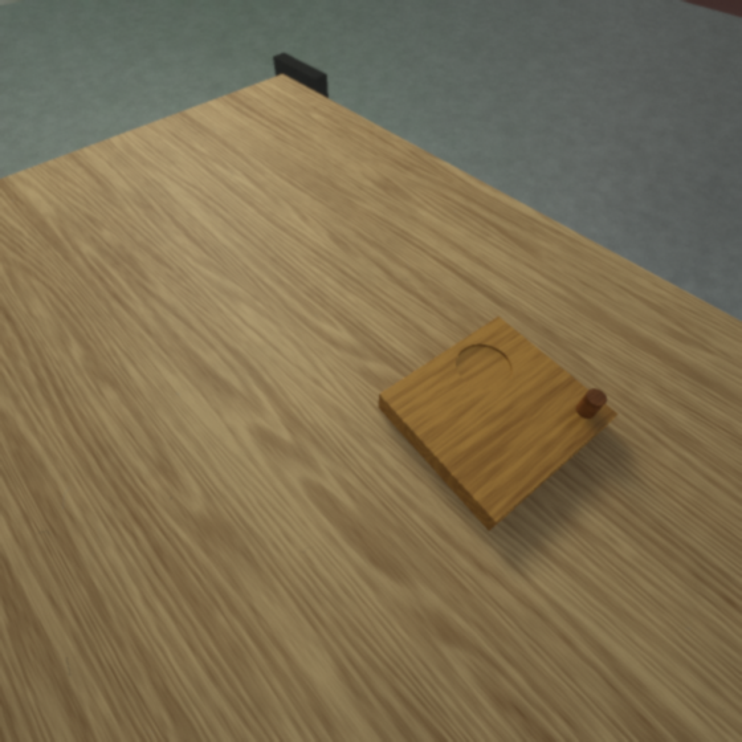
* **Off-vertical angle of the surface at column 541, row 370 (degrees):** 90 degrees
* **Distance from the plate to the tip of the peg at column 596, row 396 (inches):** 0.8 inches
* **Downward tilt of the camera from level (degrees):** 55 degrees
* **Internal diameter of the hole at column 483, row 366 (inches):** 1.9 inches
